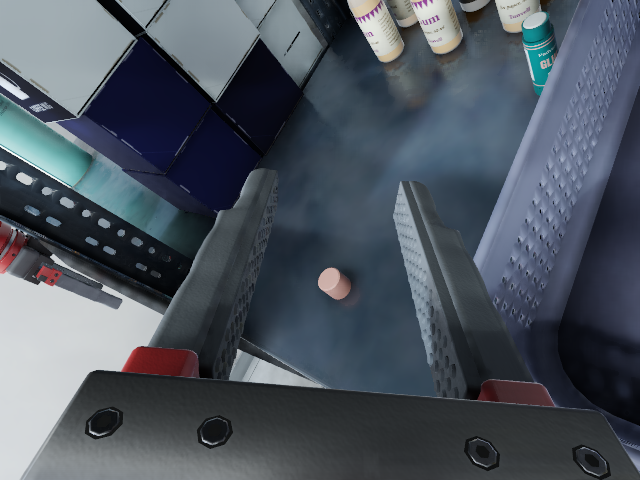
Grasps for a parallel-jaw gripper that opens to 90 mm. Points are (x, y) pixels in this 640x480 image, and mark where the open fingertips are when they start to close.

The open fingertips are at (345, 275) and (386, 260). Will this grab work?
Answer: No

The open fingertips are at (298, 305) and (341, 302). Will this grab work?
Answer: No

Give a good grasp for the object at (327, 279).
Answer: [[322, 306], [353, 266]]

